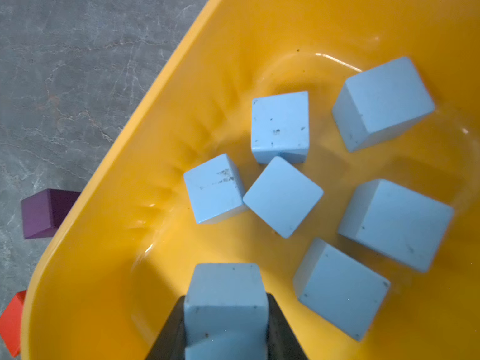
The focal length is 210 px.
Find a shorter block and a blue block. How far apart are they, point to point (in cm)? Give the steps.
Shorter block: pixel (339, 288), depth: about 9.7 cm
Blue block: pixel (281, 112), depth: about 11.3 cm
Difference in the image plane: about 8.5 cm
Depth difference = 11.3 - 9.7 = 1.6 cm
Total distance = sqrt(difference in the image plane^2 + depth difference^2) = sqrt(8.5^2 + 1.6^2) = 8.6 cm
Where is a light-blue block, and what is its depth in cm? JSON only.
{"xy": [385, 100], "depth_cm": 10.0}
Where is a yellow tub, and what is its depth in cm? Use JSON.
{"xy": [127, 247], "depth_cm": 14.4}
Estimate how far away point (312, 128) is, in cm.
13.6
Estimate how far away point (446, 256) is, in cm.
10.6
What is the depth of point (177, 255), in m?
0.151
